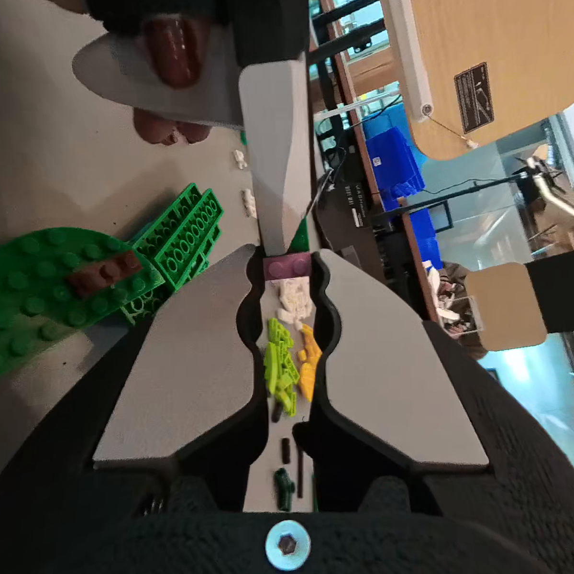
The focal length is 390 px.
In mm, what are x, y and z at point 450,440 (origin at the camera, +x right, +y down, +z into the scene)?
(29, 27, 67)

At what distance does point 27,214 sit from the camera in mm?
122

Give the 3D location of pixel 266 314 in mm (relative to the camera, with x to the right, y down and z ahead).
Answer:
(-15, 20, 282)

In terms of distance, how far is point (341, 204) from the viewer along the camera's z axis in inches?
24.45

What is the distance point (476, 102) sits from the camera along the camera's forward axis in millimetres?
452

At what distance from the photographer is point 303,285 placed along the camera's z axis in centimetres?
35.8

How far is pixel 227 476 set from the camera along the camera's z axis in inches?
2.98

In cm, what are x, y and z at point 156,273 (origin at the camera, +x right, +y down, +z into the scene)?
(-4.8, -0.5, 14.1)

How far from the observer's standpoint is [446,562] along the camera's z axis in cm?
4.9

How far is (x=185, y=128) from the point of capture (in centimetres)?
12.4

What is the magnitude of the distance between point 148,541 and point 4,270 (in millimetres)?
89

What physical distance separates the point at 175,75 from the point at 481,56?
18.41 inches

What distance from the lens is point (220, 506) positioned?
174 mm

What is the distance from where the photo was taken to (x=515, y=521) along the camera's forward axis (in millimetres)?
56
